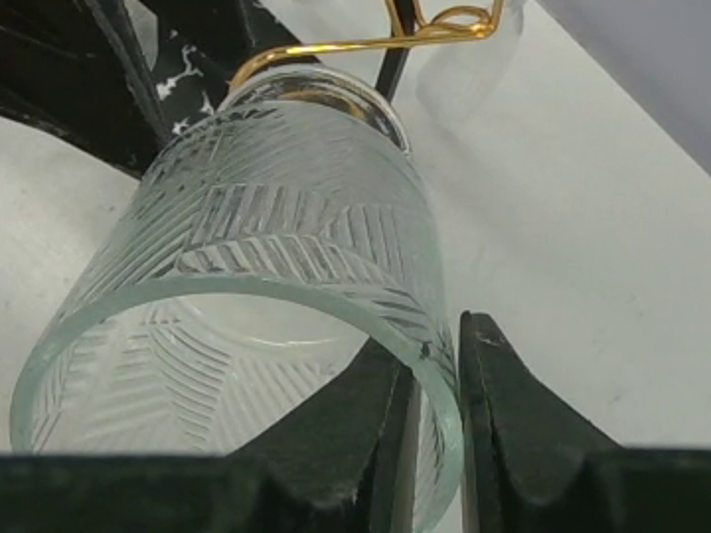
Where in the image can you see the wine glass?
(251,259)

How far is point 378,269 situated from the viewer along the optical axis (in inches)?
5.04

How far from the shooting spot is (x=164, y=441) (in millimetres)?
160

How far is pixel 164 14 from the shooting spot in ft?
0.772

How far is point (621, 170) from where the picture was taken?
0.702 metres

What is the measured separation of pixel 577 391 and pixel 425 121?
0.263 m

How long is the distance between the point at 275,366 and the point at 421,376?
0.250 ft

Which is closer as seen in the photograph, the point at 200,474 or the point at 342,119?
the point at 200,474

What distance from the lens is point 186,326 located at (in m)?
0.176

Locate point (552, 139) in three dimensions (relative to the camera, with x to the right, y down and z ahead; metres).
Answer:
(0.180, -0.117, 0.693)

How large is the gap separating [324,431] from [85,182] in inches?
21.32

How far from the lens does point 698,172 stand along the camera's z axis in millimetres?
724

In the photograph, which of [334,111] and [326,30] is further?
[326,30]

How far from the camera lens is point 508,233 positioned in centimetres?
65.7

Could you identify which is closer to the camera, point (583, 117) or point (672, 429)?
point (672, 429)

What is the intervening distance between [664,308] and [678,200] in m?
0.112

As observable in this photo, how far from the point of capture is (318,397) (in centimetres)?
9.9

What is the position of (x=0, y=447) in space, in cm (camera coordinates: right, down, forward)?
(-22.3, 11.4, 53.1)

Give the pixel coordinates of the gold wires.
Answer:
(419,22)
